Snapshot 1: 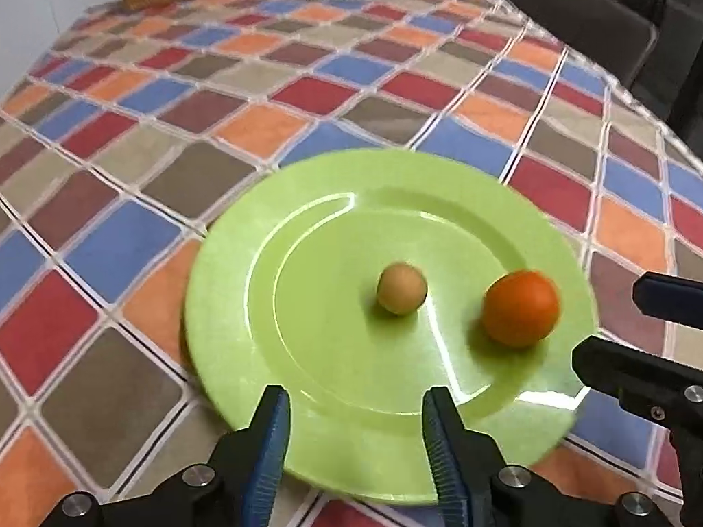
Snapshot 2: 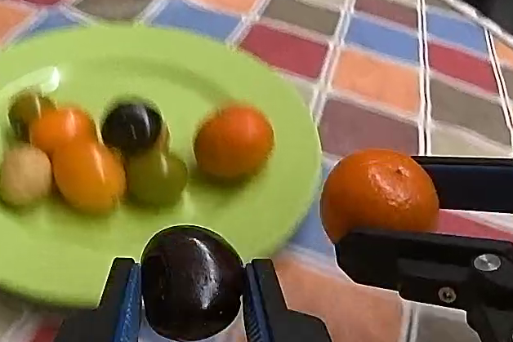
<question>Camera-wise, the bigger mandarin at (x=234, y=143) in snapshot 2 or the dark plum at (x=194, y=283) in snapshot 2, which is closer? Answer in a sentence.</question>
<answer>The dark plum is closer.</answer>
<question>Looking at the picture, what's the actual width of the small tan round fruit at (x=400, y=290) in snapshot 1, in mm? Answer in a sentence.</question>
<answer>It's about 26 mm across.</answer>
